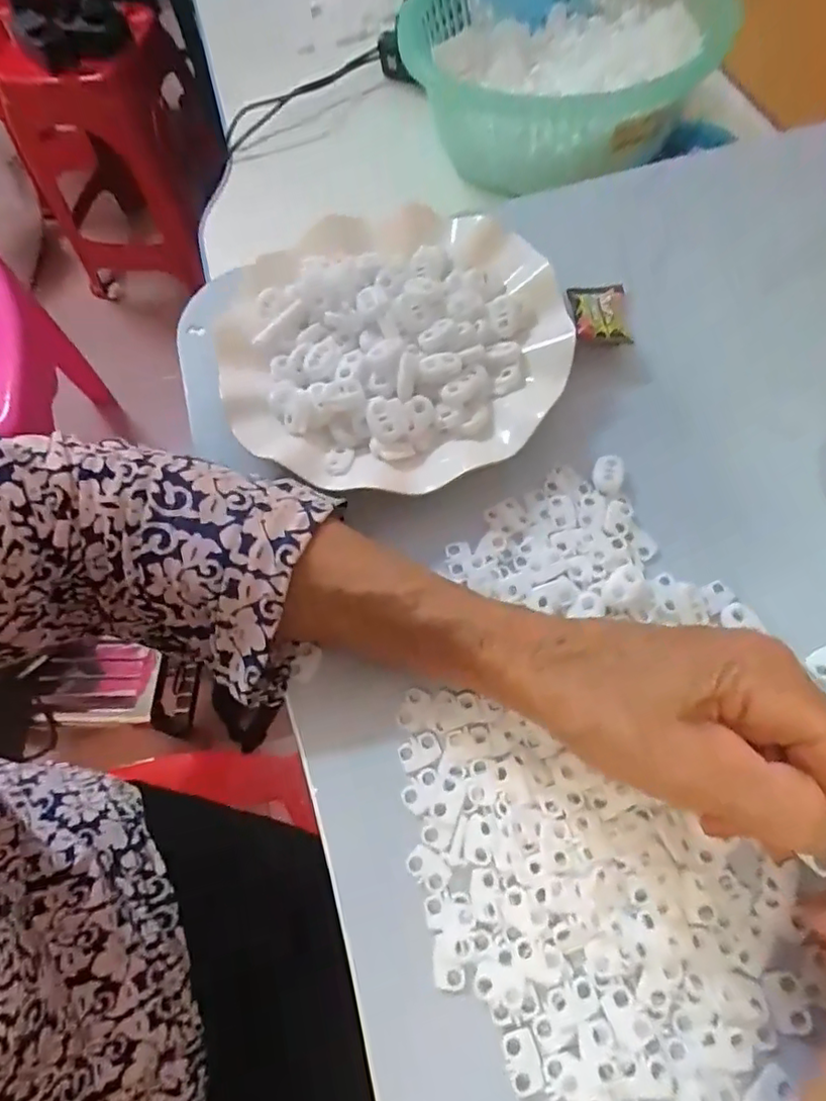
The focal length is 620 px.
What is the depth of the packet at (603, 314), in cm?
34.3
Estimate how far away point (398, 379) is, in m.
0.319
